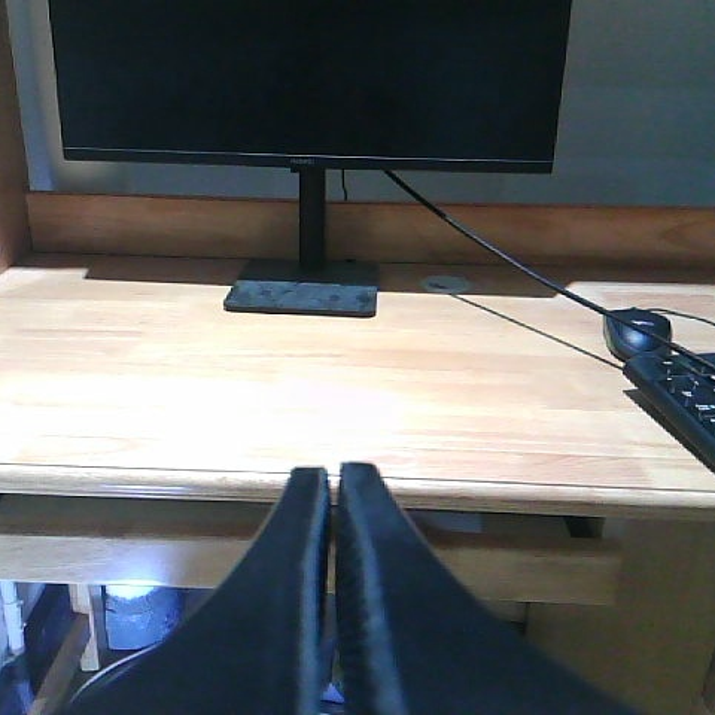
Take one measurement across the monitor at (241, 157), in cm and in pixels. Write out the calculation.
Real size ≈ 53.3 cm
Edges: (67, 157), (551, 157)
Apparent size = 551 − 67 = 484 px
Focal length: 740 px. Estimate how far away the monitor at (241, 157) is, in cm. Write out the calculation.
Depth = focal length × real size / apparent size = 740 × 53.3 / 484 = 81.5 cm
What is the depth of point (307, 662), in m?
0.066
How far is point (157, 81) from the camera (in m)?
0.794
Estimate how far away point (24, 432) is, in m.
0.578
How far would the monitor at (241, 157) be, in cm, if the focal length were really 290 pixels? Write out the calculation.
Depth = focal length × real size / apparent size = 290 × 53.3 / 484 = 31.9 cm
